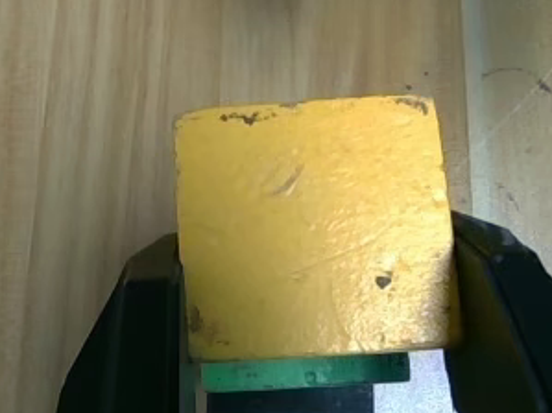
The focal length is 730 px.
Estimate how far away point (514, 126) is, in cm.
23.5
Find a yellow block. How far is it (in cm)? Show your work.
Pixel: (314, 220)
Edge pixels: (179, 237), (449, 219)
Size in pixels = √((449 − 179)² + (237 − 219)²) = 271 px
Actual size ≈ 4.1 cm
Depth = focal length × actual size ÷ size in pixels = 730 × 4.1 ÷ 271 = 11.0 cm
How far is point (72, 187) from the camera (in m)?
0.237
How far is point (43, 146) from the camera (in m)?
0.241
